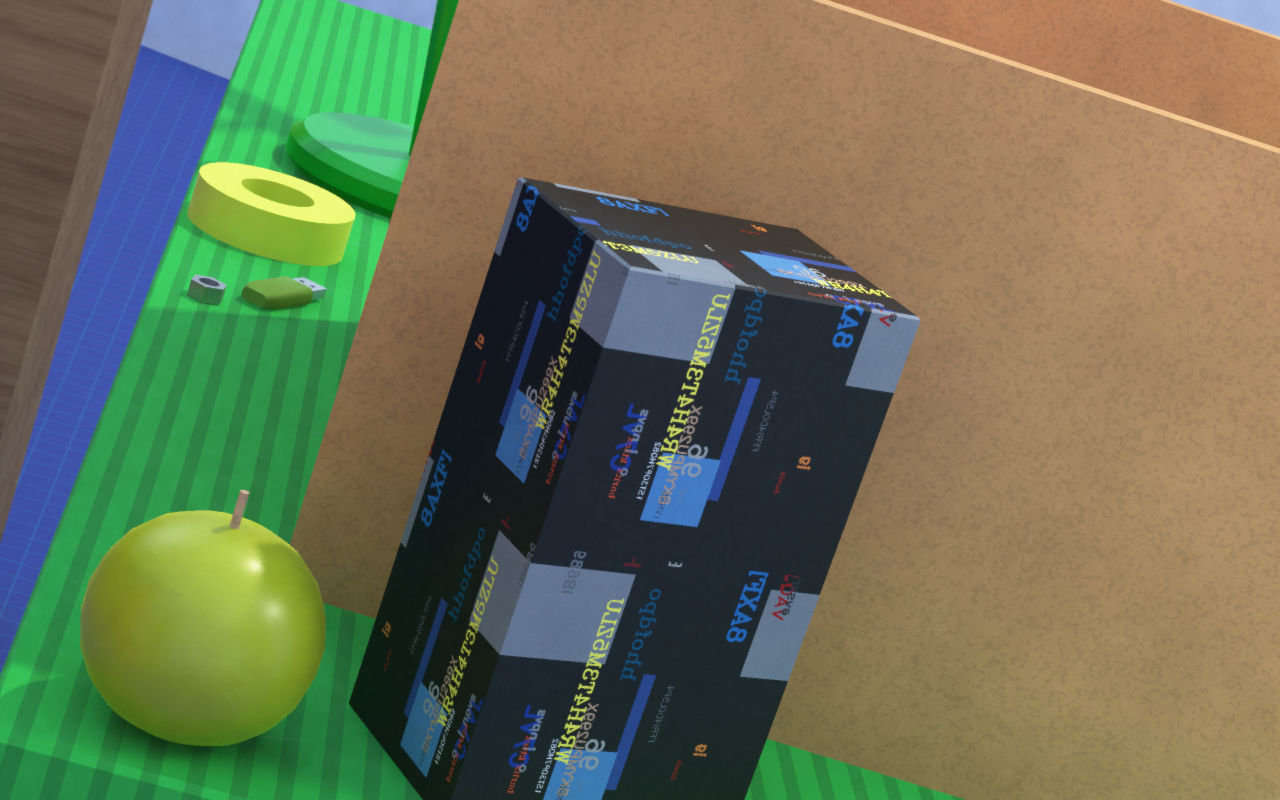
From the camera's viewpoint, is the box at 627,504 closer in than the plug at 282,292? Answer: Yes.
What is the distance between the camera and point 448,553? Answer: Estimated at 815 mm.
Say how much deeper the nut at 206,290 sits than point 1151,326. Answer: 267 mm.
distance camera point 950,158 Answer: Close to 876 mm.
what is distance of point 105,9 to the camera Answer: 2156 mm or so.
